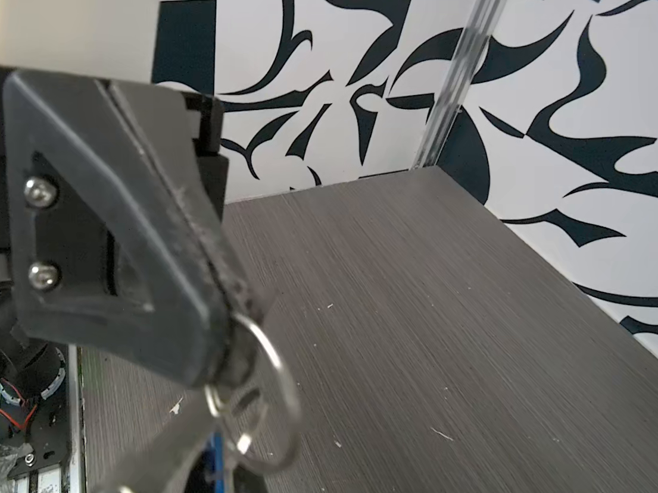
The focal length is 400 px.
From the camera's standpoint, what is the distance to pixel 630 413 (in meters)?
0.575

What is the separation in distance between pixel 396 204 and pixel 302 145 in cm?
20.2

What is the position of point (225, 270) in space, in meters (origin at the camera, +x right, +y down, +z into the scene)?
(-0.018, 0.004, 0.065)

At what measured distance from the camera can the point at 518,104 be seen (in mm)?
776

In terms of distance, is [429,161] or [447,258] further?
[429,161]

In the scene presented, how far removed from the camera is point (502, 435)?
0.506 metres

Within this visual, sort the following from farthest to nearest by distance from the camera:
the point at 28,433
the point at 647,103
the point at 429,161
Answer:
the point at 429,161
the point at 647,103
the point at 28,433

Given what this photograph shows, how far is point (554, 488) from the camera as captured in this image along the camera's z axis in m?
0.480

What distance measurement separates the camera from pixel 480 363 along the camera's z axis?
570 millimetres

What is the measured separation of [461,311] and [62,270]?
0.595m

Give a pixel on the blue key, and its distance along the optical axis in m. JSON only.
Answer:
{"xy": [218, 477], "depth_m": 0.079}

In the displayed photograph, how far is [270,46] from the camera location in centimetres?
62.6

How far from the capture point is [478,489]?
455 millimetres

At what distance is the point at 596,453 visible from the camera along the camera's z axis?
524 mm

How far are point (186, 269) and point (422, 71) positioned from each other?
2.740 ft

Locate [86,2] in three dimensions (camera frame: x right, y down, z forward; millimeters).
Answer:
(-67, -64, 97)

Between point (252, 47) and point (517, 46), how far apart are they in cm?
44.2

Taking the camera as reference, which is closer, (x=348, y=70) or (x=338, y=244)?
(x=338, y=244)

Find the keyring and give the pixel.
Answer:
(154, 468)
